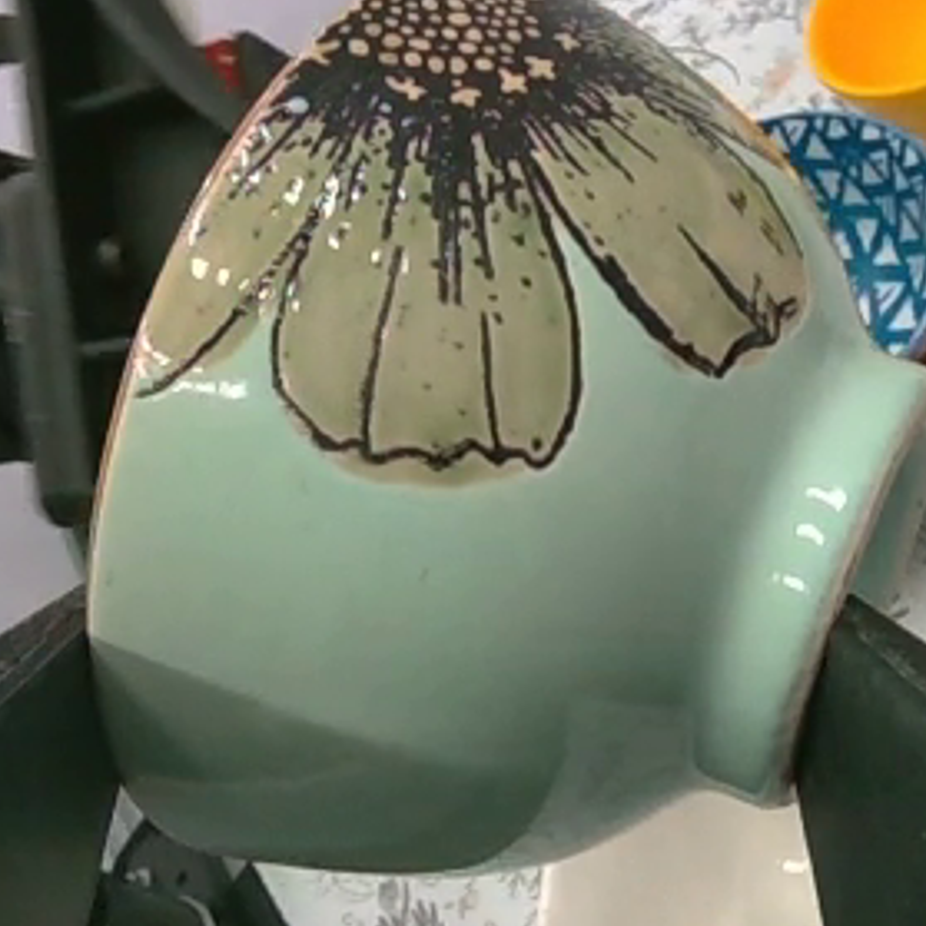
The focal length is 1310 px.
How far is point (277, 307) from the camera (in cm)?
11.3
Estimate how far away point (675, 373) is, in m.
0.120
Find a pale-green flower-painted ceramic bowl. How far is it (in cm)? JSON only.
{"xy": [472, 383], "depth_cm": 11.4}
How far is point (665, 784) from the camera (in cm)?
13.7
